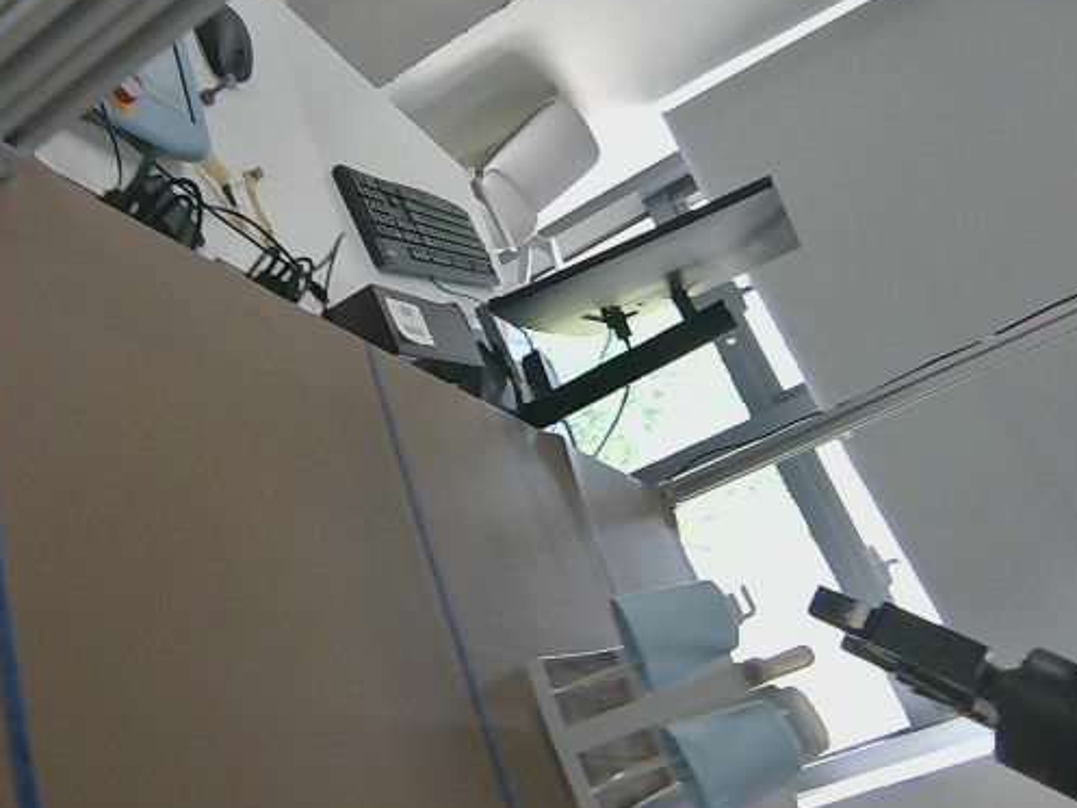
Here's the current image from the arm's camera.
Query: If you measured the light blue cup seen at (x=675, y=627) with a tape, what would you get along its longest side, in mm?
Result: 92 millimeters.
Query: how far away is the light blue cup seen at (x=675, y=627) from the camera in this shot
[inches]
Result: 30.7 inches.
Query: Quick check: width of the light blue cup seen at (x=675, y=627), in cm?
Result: 6.4 centimeters.
